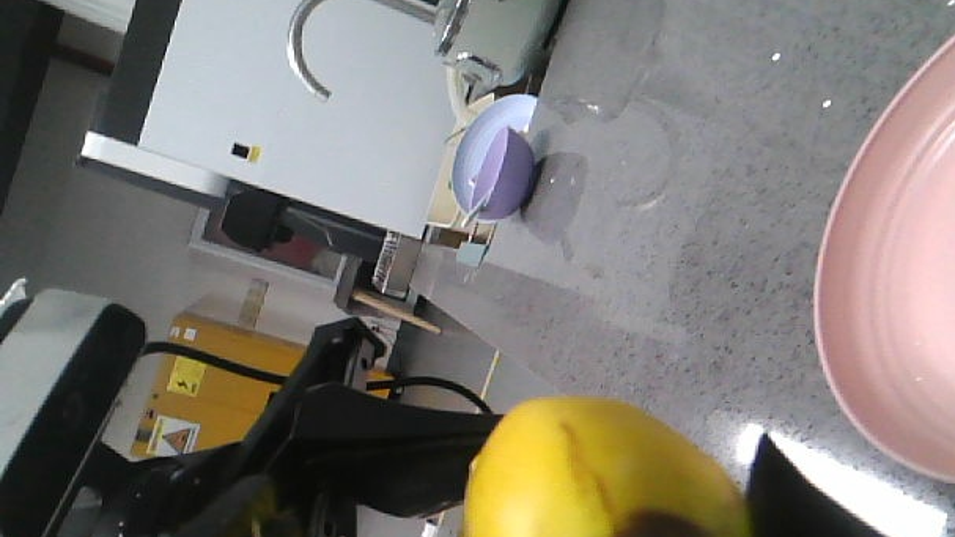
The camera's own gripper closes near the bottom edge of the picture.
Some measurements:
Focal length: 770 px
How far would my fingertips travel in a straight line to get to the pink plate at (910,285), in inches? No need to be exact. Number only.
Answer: 12
